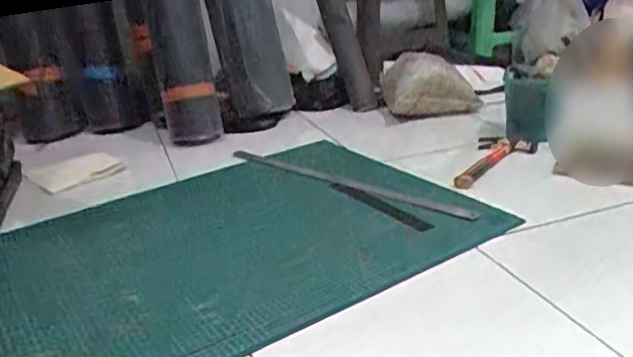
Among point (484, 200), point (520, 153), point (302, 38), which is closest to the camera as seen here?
point (484, 200)

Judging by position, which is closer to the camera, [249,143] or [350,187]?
[350,187]

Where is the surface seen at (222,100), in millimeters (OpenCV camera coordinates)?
(-249, -206, 1565)

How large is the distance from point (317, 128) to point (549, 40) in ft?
2.397

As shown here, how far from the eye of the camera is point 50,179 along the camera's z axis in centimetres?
140.6

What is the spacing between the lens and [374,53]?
1667mm

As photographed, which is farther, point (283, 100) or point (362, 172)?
point (283, 100)

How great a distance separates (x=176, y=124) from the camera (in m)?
1.422

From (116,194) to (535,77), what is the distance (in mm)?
960

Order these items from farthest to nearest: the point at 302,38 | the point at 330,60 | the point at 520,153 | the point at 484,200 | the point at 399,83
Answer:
the point at 330,60 > the point at 302,38 > the point at 399,83 > the point at 520,153 > the point at 484,200

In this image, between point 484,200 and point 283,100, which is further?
point 283,100

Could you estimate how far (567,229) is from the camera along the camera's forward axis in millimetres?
982

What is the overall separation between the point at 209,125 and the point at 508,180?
77.0 centimetres

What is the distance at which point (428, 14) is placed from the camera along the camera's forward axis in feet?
5.909

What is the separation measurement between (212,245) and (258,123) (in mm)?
719

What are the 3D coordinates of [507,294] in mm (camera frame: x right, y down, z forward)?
(258, 157, 801)

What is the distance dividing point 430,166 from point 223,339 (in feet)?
2.635

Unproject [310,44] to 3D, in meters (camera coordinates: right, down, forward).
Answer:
(-0.016, -0.385, 1.709)

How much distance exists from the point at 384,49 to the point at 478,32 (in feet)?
1.350

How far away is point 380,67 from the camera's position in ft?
5.545

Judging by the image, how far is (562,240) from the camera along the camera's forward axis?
953 mm

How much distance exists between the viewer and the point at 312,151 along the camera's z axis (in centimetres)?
148.3

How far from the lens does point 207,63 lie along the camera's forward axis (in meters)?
1.249
